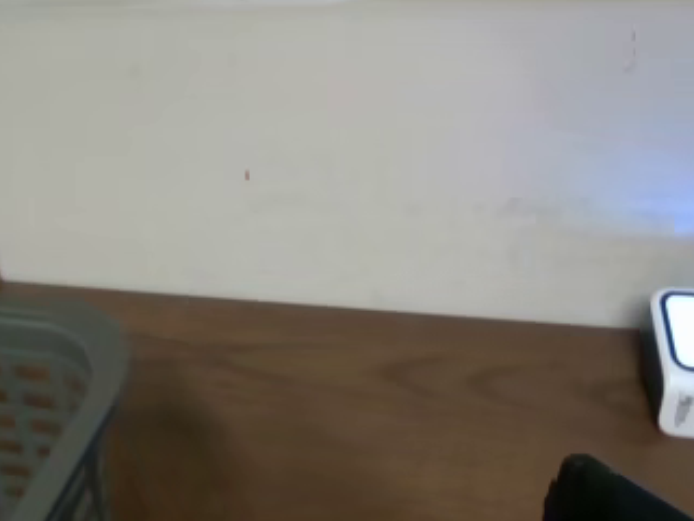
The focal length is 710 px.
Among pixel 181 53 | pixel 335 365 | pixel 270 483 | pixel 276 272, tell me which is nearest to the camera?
pixel 270 483

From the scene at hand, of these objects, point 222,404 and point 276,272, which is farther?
point 276,272

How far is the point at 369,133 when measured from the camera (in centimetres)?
71.4

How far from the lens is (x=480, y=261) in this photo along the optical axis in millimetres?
784

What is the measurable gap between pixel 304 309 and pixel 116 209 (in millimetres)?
251

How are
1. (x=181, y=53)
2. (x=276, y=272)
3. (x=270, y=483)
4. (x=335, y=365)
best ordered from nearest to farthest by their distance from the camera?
(x=270, y=483) < (x=181, y=53) < (x=335, y=365) < (x=276, y=272)

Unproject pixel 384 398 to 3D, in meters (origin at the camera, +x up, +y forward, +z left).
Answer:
(-0.138, 0.723, -0.035)

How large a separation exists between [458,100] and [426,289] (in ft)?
0.74

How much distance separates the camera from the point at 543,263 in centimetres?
77.7

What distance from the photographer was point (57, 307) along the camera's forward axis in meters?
0.40

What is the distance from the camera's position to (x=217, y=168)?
0.76 m

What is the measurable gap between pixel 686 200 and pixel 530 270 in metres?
0.16

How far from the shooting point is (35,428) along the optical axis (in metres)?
0.43

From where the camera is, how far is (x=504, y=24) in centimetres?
64.3

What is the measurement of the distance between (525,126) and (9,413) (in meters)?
0.52

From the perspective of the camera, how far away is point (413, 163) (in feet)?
2.39

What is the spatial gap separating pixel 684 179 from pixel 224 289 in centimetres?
50.2

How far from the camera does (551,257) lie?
770 millimetres

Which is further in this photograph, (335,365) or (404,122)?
(335,365)

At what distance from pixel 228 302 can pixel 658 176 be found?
1.572ft

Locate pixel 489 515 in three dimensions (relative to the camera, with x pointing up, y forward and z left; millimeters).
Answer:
(-213, 613, -116)

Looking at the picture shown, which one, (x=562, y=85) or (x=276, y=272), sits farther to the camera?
(x=276, y=272)

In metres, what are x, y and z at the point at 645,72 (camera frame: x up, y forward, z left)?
(0.167, 0.654, -0.262)
